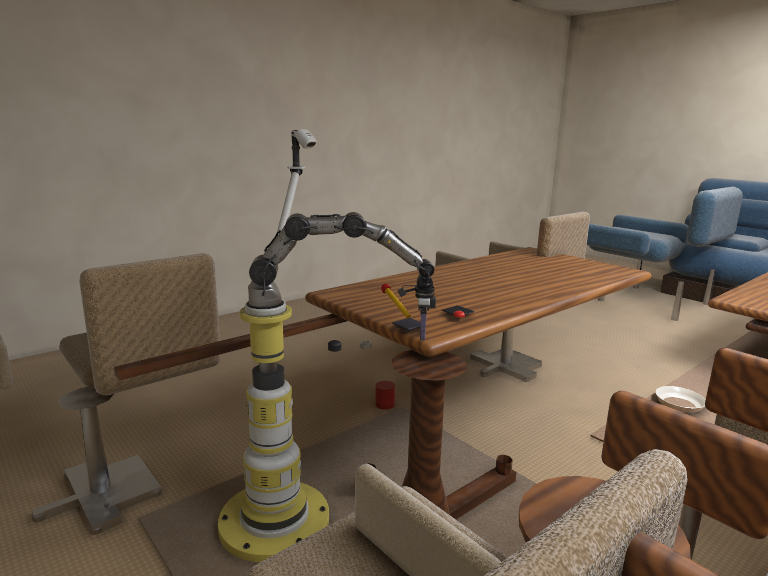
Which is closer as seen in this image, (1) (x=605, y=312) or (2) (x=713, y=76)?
(1) (x=605, y=312)

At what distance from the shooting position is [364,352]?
3734 mm

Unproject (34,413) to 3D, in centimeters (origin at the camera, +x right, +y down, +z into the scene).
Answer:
(-183.9, 66.0, 287.2)

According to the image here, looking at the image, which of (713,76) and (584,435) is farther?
(713,76)

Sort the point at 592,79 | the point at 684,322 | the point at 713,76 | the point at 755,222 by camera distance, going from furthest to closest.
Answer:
the point at 592,79, the point at 713,76, the point at 755,222, the point at 684,322

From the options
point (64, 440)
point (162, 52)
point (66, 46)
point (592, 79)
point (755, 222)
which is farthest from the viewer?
point (592, 79)

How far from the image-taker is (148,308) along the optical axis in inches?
78.67

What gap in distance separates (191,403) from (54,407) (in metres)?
0.715

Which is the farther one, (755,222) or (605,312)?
(755,222)

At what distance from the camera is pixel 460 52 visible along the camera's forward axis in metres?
5.432

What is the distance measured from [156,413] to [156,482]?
0.674 metres

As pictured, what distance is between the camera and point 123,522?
6.921ft

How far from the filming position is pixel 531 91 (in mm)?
6301

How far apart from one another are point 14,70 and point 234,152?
56.12 inches

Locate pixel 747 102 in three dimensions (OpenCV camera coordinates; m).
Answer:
(3.513, -1.792, 5.273)

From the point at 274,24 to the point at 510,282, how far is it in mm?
2838

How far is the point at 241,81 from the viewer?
4056 mm

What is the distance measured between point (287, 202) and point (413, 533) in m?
1.380

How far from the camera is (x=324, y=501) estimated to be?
2183 millimetres

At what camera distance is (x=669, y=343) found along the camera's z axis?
158.00 inches

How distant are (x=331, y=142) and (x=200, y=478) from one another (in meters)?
3.131

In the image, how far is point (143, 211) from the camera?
381.6 centimetres

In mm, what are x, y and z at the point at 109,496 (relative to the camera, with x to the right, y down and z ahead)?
(-1107, 841, 2200)
